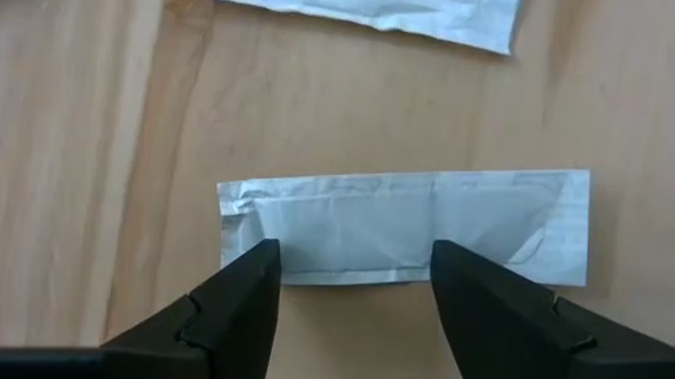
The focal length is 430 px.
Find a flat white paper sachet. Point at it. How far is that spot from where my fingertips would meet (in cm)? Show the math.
Where the fingertips would meet: at (354, 264), depth ≈ 11.0 cm
Flat white paper sachet: at (411, 224), depth ≈ 10.9 cm
Ahead = object depth - fingertip depth = 10.9 - 11.0 = -0.1 cm
Right of the fingertips ≈ 1.4 cm
Down from the fingertips ≈ -1.0 cm
Total distance = √(ahead² + right² + down²) = √((-0.1)² + 1.4² + (-1.0)²) = 1.7 cm
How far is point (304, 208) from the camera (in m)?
0.109
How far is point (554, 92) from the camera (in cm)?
10.8
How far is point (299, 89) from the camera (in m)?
0.111
